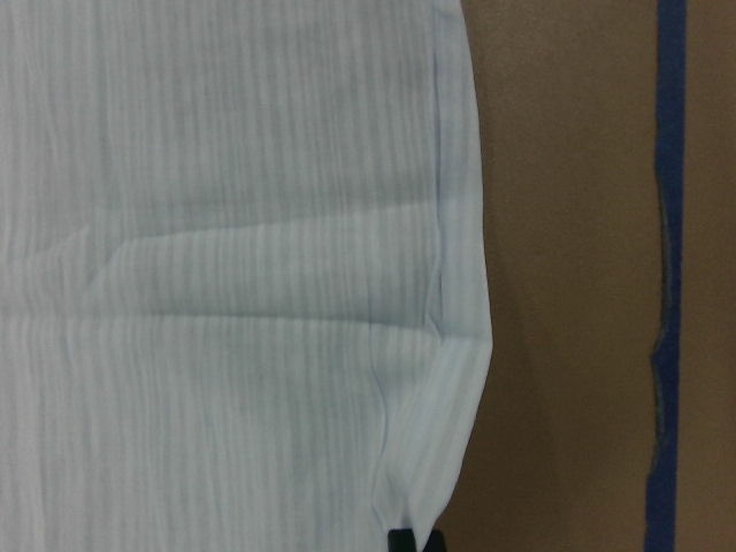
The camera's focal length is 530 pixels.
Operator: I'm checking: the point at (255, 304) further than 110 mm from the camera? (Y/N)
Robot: Y
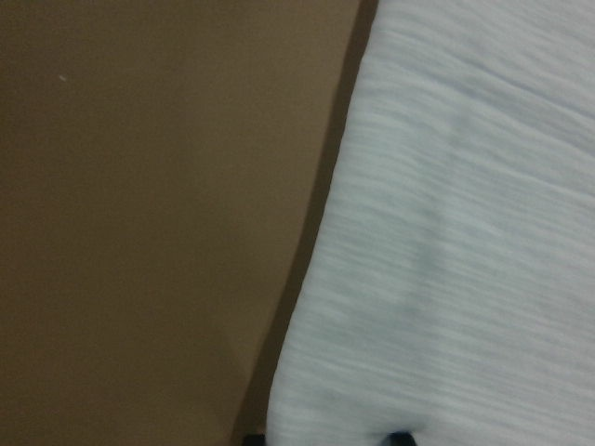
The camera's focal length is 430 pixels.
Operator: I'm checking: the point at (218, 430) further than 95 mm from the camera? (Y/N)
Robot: Y
